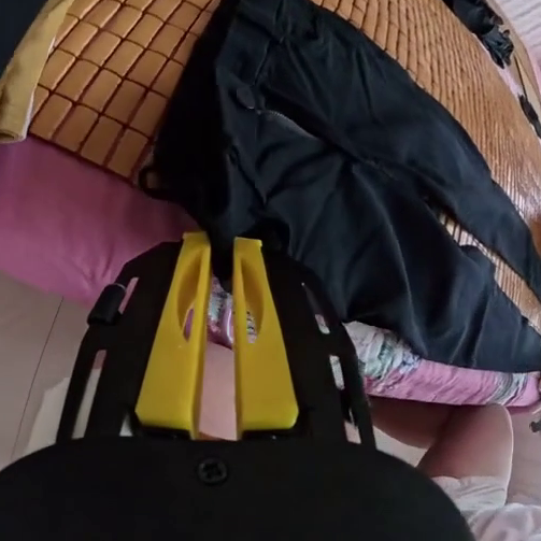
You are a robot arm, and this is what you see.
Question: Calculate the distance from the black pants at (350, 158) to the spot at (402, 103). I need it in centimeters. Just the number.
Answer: 17.8

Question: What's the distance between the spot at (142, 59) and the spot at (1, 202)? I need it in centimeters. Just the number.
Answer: 18.6

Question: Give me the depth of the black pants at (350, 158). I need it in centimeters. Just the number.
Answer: 30.6

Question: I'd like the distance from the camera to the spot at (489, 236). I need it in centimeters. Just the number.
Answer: 51.1

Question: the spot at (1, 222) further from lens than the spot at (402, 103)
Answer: no

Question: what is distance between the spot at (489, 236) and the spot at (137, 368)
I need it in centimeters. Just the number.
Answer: 64.5

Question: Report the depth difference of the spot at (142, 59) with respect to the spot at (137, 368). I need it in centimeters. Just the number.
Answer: 15.5

